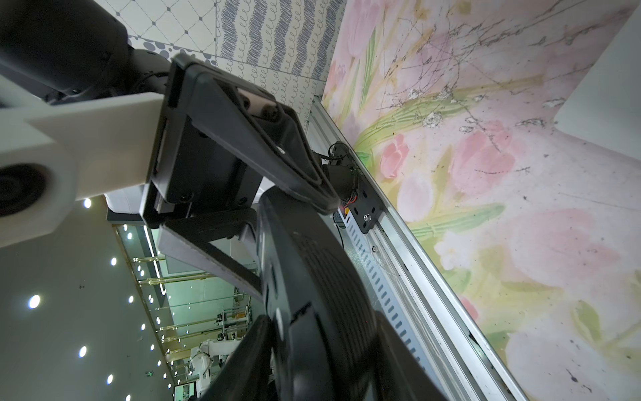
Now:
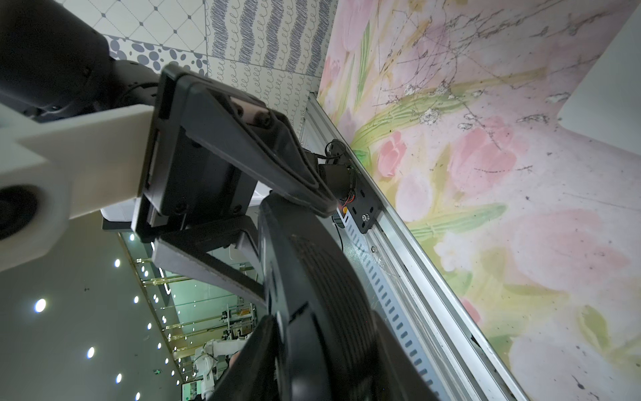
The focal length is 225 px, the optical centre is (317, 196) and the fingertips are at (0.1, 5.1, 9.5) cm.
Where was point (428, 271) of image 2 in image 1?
[428, 270]
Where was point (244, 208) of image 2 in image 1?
[249, 200]
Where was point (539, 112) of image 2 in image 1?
[537, 116]
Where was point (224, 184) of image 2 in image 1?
[230, 176]
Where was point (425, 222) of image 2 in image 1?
[426, 222]
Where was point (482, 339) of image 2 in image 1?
[479, 335]
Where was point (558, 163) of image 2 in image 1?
[554, 164]
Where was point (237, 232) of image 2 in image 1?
[241, 224]
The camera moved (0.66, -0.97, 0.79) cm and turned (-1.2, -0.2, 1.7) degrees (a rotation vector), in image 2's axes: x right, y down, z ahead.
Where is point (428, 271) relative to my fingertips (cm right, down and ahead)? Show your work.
Same point in image 1: (428, 270)
Lens distortion: small
Without the rotation = (428, 270) rotated by (1.2, 0.2, -1.7) degrees = (430, 262)
Parallax in y = 262 - 271 = -9 px, too small to triangulate
Estimated depth: about 28.7 cm
Right of the camera: about 14.2 cm
Down from the camera: about 9.0 cm
Offset = (right, down, depth) - fingertips = (14.2, 9.0, 28.7) - (0.1, 5.1, 9.5) = (14.1, 3.9, 19.2) cm
If I closed now, would that point be between the fingertips? no
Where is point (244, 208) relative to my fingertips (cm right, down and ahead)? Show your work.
Same point in image 1: (249, 200)
Lens distortion: small, but non-square pixels can throw off triangulation
Estimated depth: about 17.7 cm
Right of the camera = (x - centre x) * depth / focal length = (244 - 317) * 17.7 / 225 = -5.7 cm
Down from the camera = (y - centre y) * depth / focal length = (208 - 196) * 17.7 / 225 = 0.9 cm
Offset = (right, down, depth) - fingertips = (-5.7, 0.9, 17.7) - (0.1, 5.1, 9.5) = (-5.8, -4.2, 8.2) cm
If I closed now, would that point be between the fingertips? no
